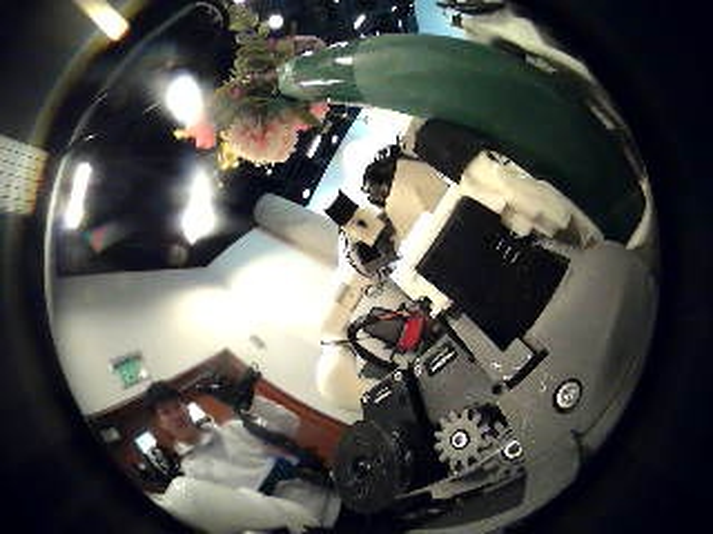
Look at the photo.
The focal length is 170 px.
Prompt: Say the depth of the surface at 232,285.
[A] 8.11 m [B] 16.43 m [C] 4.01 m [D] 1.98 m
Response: D

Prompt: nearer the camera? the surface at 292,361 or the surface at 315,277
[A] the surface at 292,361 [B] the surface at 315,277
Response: A

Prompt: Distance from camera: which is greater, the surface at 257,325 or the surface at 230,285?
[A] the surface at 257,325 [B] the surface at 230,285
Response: B

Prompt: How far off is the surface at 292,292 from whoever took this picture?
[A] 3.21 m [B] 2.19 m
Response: B

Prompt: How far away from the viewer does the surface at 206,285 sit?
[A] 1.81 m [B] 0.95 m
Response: A

